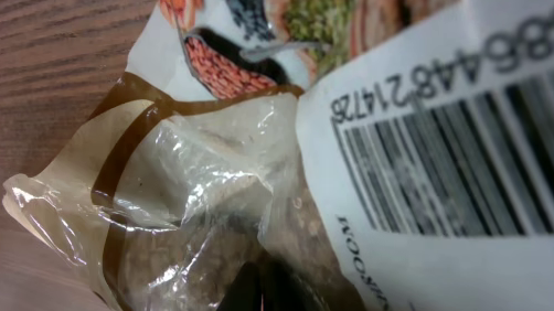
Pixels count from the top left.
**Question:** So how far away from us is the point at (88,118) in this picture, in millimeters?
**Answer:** about 95 millimeters

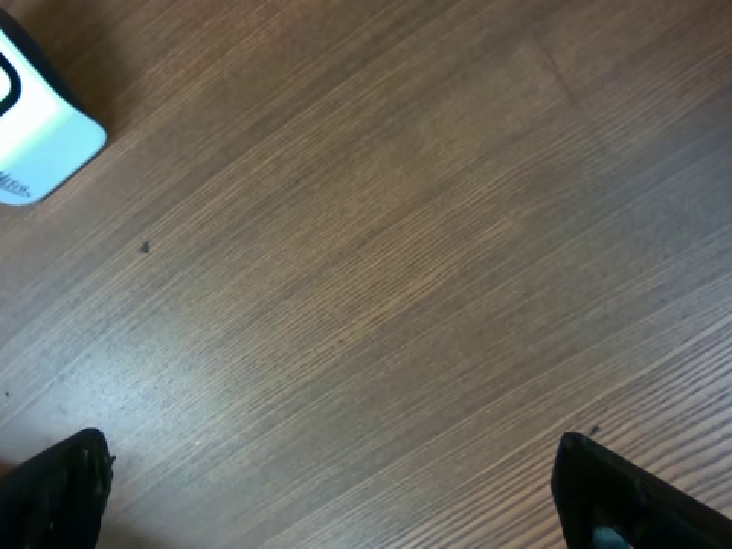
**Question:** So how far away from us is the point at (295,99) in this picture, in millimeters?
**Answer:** about 342 millimeters

